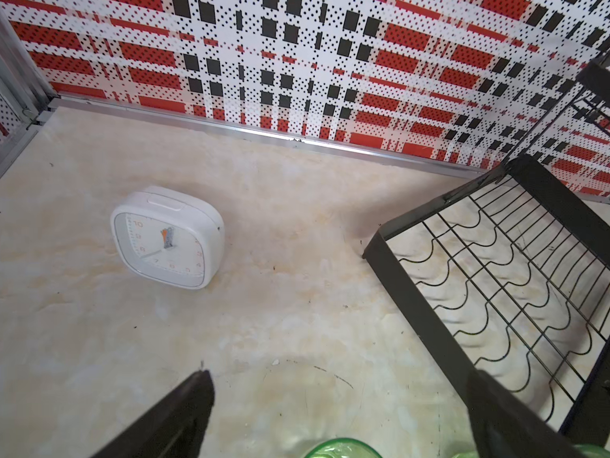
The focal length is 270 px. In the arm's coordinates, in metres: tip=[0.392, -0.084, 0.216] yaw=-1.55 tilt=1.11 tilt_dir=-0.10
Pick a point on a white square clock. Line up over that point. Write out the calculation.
White square clock: at (167, 238)
Where the gripper would land: (282, 424)
Error right in the picture ≈ -0.129 m
Error up in the picture ≈ 0.132 m
Picture right, in the arm's axes = (cos(yaw), sin(yaw)) = (cos(-1.55), sin(-1.55)) = (0.021, -1.000)
Picture up, in the arm's axes = (-sin(yaw), cos(yaw)) = (1.000, 0.021)
Move = error right · picture right + error up · picture up = -0.129 · (0.021, -1.000) + 0.132 · (1.000, 0.021) = (0.129, 0.132) m
Goal = tip + move = (0.392, -0.084) + (0.129, 0.132) = (0.521, 0.048) m
Length of the move = √(0.129² + 0.132²) = 0.185 m
Lined up already (within 0.02 m)? 0.185 ≥ 0.02, so no
